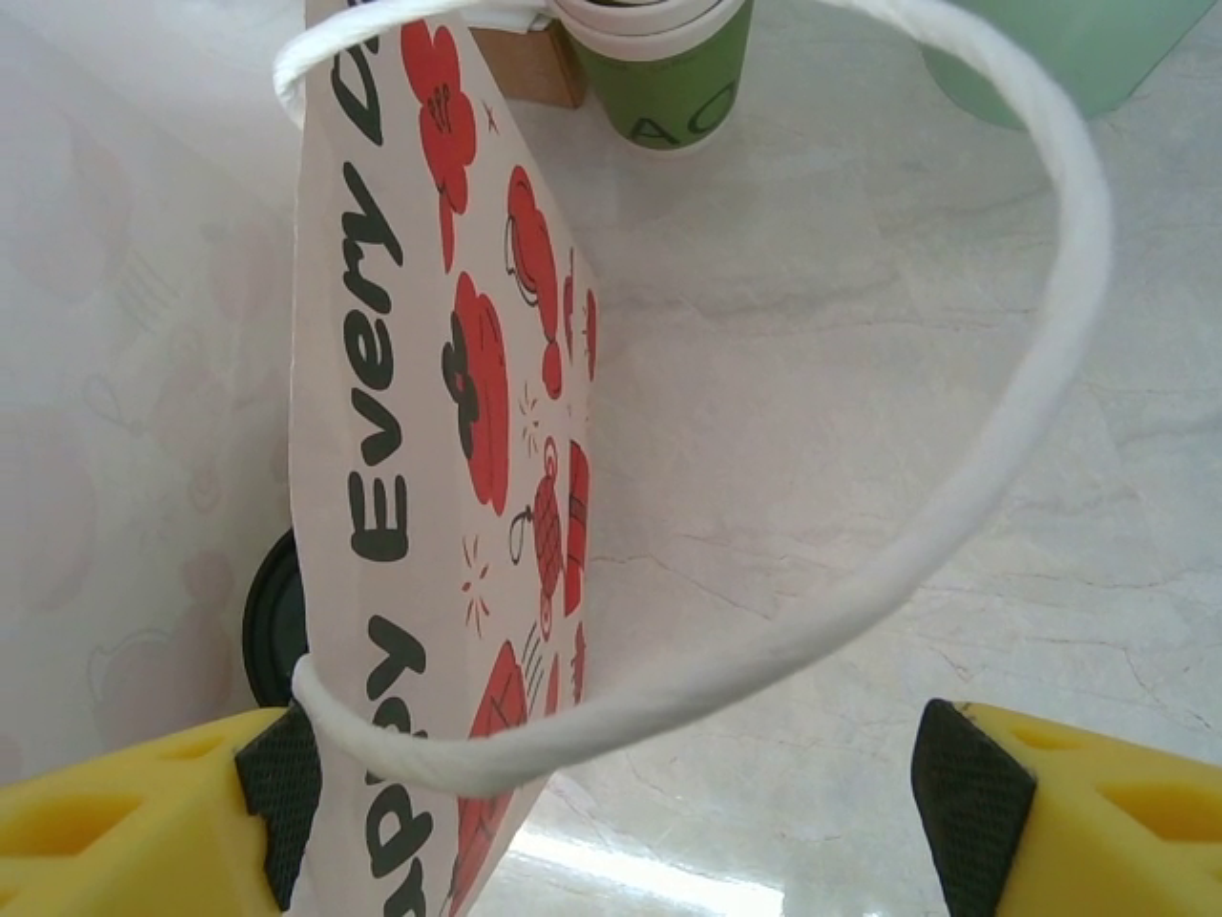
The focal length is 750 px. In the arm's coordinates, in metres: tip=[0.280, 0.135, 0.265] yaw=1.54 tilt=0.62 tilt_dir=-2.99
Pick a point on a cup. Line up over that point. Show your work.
Cup: pixel (663, 85)
Spot straight below the gripper: (685, 619)
Gap right in the image ≈ -0.001 m
Gap up in the image ≈ 0.212 m
Image right, in the arm's axes = (cos(yaw), sin(yaw)) = (cos(1.54), sin(1.54)) = (0.031, 1.000)
Image up, in the arm's axes = (-sin(yaw), cos(yaw)) = (-1.000, 0.031)
Move = gap right * image right + gap up * image up = -0.001 * (0.031, 1.000) + 0.212 * (-1.000, 0.031) = (-0.212, 0.006) m
New position = tip + move = (0.280, 0.135) + (-0.212, 0.006) = (0.068, 0.141) m
Length of the move = sqrt((-0.212)^2 + 0.006^2) = 0.212 m
Already lined up (within 0.02 m)? 0.212 >= 0.02, so no
